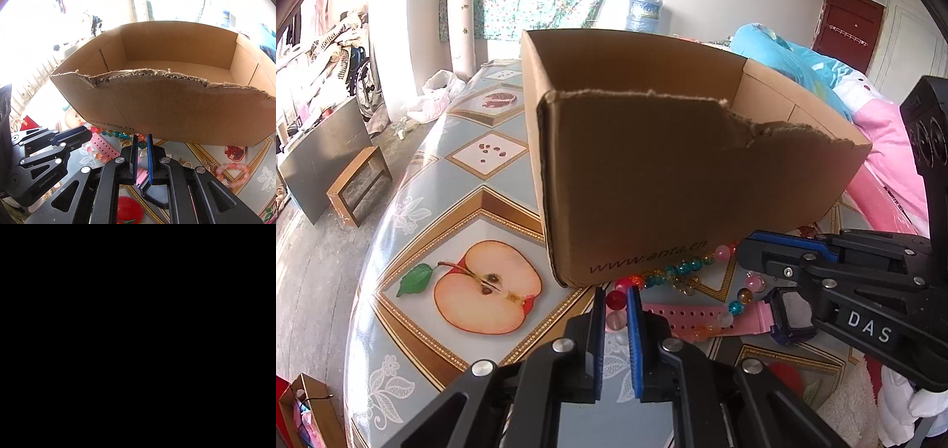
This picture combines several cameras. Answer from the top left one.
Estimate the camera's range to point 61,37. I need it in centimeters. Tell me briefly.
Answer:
Seen from the camera, point 61,37 lies at a depth of 138.6 cm.
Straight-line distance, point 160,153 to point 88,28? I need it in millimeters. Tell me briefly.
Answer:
The real-world distance between point 160,153 and point 88,28 is approximately 2029 mm.
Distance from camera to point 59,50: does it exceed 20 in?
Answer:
Yes.
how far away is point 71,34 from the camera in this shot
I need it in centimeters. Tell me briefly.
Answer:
From the viewpoint of this photo, point 71,34 is 134.9 cm away.
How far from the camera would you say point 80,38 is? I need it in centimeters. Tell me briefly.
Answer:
From the viewpoint of this photo, point 80,38 is 119.4 cm away.
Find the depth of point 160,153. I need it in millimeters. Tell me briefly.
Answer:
The camera is separated from point 160,153 by 88 mm.
